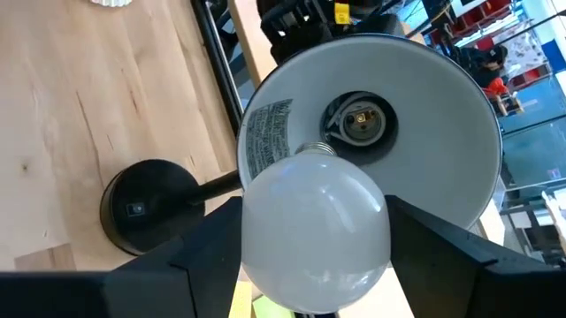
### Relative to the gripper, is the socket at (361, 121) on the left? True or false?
false

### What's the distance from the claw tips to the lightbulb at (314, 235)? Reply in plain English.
From the fingertips, the distance to the lightbulb at (314, 235) comes to 1.9 cm.

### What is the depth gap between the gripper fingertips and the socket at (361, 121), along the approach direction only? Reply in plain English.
The remaining forward travel before the fingers are even with the socket at (361, 121) is 11.3 cm.

